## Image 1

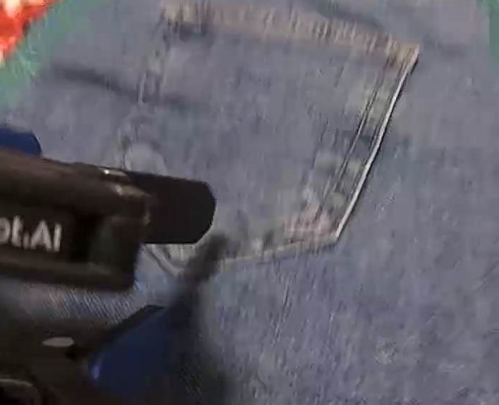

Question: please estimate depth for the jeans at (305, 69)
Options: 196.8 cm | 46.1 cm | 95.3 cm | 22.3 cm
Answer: 22.3 cm

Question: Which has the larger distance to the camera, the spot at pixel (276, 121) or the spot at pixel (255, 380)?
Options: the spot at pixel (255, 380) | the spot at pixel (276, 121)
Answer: the spot at pixel (276, 121)

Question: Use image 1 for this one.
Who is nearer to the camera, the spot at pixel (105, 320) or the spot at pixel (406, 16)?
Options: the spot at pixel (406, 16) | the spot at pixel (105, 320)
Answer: the spot at pixel (105, 320)

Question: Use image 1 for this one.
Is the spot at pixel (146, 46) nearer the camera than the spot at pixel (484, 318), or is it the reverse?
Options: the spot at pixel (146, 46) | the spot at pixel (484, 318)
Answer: the spot at pixel (484, 318)

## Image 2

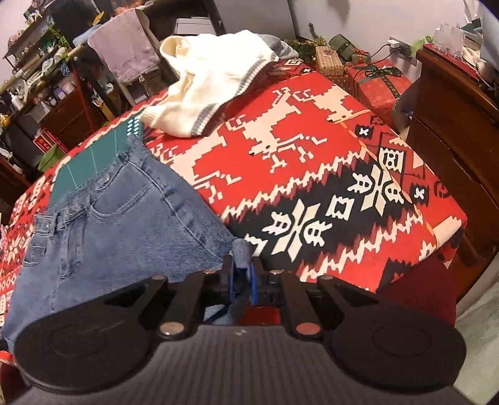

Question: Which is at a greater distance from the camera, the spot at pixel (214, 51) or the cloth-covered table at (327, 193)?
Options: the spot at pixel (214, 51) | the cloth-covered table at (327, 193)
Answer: the spot at pixel (214, 51)

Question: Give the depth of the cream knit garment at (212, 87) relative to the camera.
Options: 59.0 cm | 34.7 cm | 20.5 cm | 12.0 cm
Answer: 34.7 cm

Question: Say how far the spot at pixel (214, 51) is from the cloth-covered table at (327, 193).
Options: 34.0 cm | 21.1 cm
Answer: 34.0 cm

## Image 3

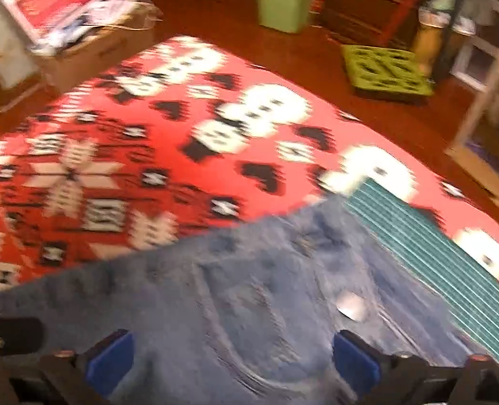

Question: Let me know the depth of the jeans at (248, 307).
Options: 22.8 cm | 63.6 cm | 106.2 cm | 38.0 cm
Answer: 22.8 cm

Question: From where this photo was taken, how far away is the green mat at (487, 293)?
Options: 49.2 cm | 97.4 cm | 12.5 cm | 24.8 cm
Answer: 24.8 cm

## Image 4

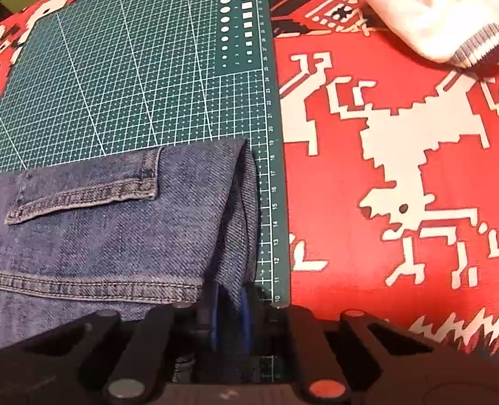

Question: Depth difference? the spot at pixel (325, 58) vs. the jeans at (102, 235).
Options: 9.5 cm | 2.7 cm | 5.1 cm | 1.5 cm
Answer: 5.1 cm

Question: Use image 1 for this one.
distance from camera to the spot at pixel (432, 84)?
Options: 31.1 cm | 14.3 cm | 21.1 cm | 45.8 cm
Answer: 21.1 cm

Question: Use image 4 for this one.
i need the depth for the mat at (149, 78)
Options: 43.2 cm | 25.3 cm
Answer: 25.3 cm

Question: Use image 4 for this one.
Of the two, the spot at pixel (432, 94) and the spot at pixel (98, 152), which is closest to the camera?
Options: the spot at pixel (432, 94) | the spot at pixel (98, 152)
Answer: the spot at pixel (432, 94)

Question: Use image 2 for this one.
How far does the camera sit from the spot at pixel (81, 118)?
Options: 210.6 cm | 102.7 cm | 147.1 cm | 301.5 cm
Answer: 147.1 cm

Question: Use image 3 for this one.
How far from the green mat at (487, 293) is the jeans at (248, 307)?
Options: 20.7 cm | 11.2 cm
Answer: 20.7 cm

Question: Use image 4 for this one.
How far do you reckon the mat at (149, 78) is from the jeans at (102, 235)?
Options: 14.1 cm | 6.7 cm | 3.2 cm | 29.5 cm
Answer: 14.1 cm

